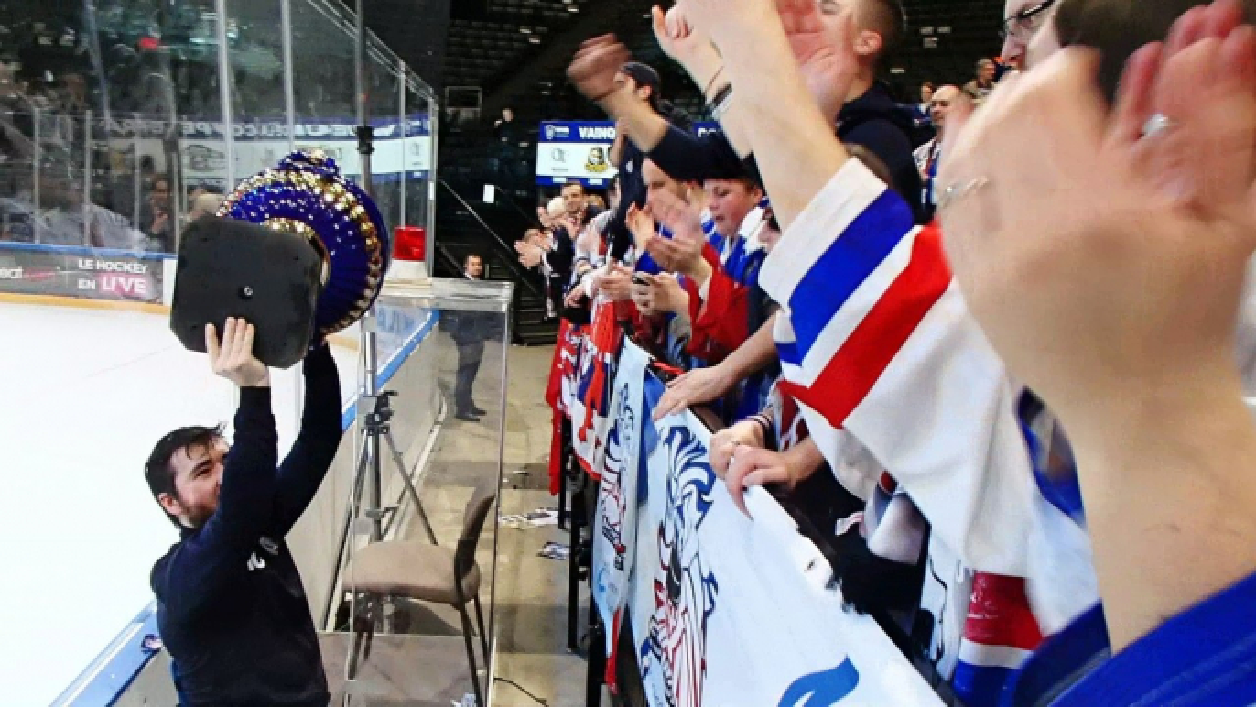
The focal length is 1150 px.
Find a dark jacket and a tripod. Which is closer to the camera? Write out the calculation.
Dark jacket: at (852, 130), depth ≈ 210.8 cm
Tripod: at (376, 515), depth ≈ 413.4 cm
Depths: 210.8 < 413.4
Answer: dark jacket
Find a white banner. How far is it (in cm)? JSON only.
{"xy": [619, 491], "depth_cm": 346.2}
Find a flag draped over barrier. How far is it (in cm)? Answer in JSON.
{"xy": [722, 577], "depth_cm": 200.3}
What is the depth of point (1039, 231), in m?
0.957
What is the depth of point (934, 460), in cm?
132.5
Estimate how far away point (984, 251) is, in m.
0.986
